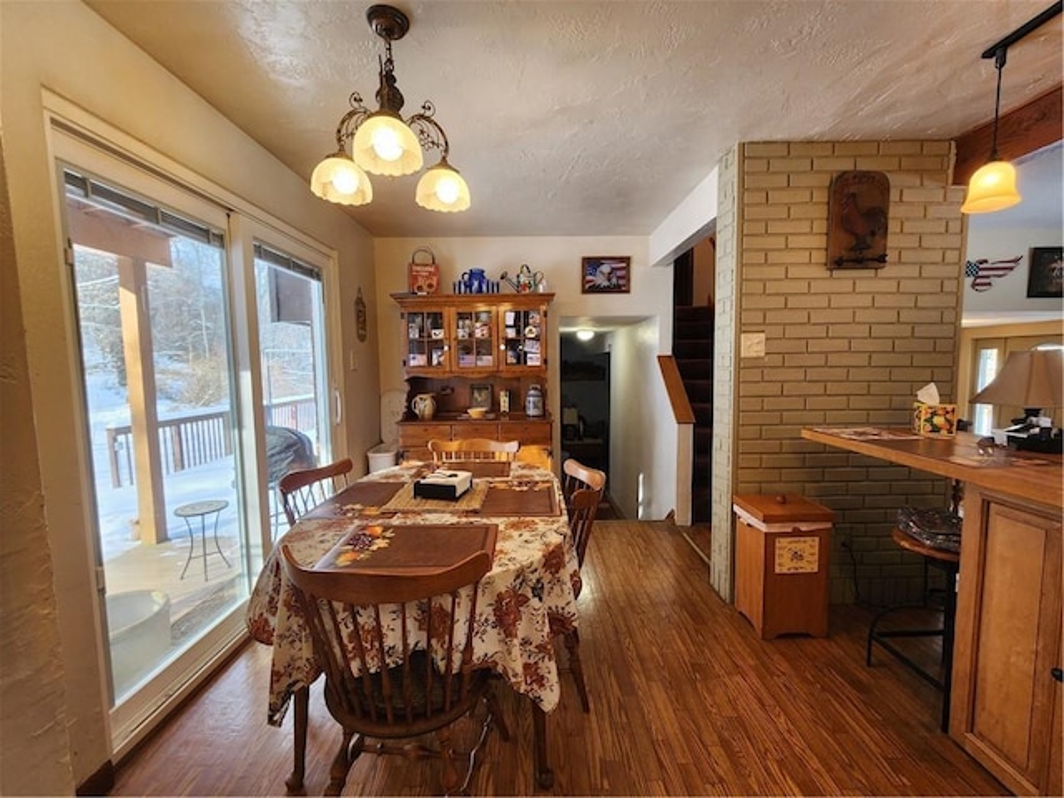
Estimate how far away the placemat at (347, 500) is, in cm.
175.7
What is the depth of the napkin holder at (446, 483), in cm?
177.5
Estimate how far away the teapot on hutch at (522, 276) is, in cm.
382.2
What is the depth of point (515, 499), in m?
1.776
